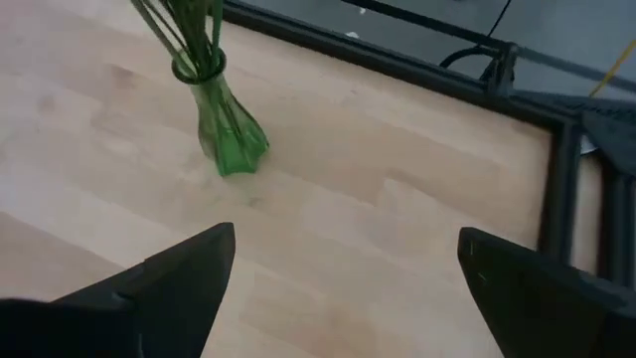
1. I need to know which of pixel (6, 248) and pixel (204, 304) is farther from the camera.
pixel (6, 248)
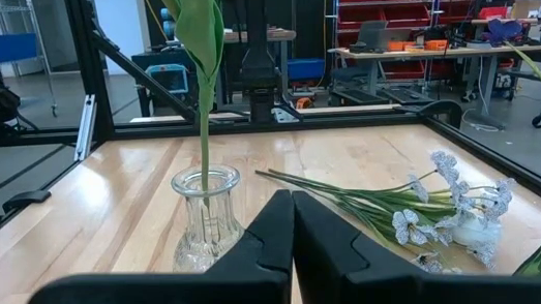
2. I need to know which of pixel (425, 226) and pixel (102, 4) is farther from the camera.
pixel (102, 4)
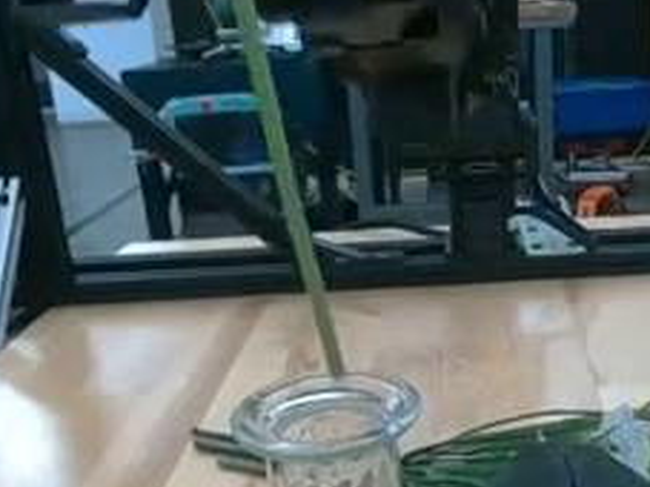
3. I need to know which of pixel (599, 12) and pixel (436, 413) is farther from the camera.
pixel (599, 12)
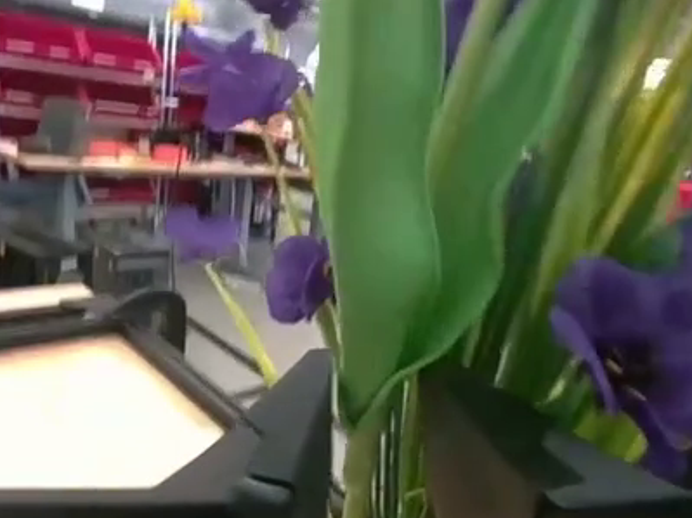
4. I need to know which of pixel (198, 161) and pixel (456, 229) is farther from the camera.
pixel (198, 161)
